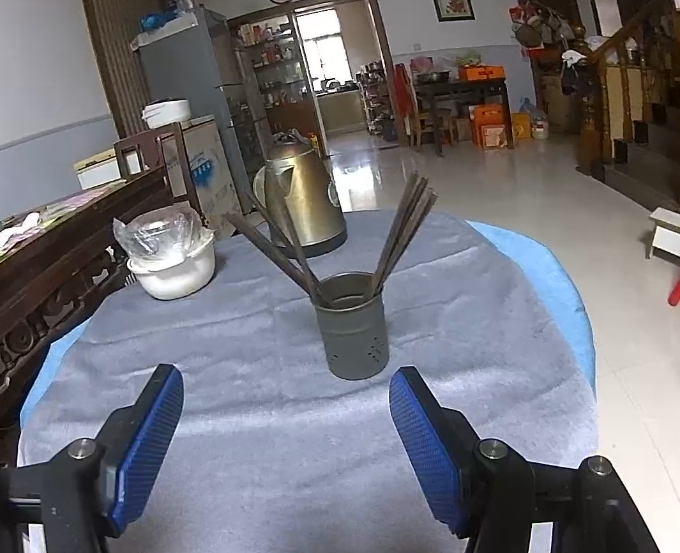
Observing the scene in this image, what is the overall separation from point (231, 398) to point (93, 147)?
2374 millimetres

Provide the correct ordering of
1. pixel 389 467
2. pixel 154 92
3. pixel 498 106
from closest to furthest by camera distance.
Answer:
1. pixel 389 467
2. pixel 154 92
3. pixel 498 106

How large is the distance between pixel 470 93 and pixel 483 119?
346mm

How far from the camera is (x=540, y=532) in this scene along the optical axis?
223 millimetres

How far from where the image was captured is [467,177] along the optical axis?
3077mm

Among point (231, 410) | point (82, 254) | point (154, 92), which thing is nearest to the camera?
point (231, 410)

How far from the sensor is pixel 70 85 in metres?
1.810

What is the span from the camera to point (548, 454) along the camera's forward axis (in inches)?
11.67

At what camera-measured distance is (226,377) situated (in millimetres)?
481

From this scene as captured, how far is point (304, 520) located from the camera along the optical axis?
290 mm

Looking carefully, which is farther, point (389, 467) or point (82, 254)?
point (82, 254)

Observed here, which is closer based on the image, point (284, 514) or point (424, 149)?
point (284, 514)

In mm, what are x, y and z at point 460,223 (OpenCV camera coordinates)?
(247, -105, 774)

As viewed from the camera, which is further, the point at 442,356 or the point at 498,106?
the point at 498,106

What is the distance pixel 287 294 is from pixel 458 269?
28.7cm

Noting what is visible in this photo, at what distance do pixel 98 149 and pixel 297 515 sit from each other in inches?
101.99

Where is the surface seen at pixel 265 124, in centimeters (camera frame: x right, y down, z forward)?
(-78.2, -166.4, 400.7)

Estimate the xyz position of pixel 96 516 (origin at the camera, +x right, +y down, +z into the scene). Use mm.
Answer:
(-45, 48, 56)

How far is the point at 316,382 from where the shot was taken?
0.451 m

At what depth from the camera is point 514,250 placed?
1.997ft

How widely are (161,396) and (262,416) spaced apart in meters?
0.337

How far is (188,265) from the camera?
677 millimetres

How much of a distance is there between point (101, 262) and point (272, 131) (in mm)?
4053
